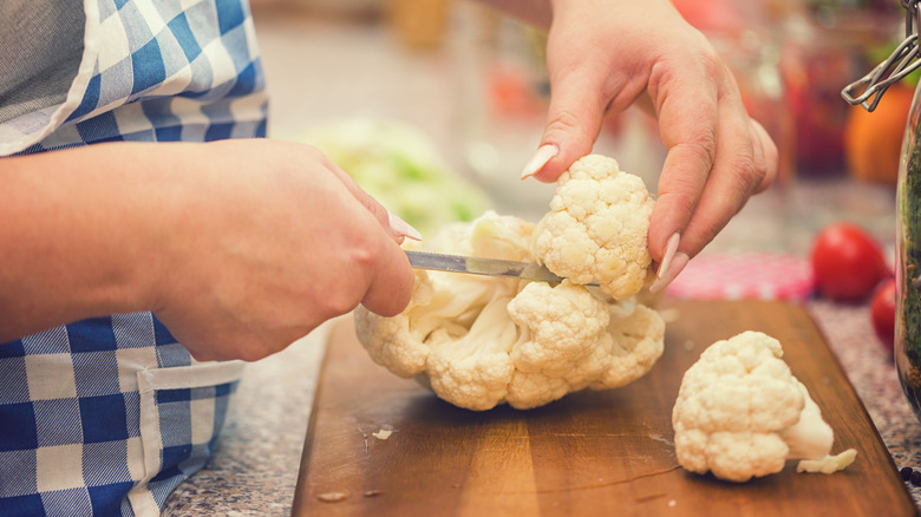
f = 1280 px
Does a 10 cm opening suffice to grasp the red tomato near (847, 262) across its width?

yep

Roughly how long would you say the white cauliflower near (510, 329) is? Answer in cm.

15.4

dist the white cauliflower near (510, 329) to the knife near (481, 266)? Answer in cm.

3.9

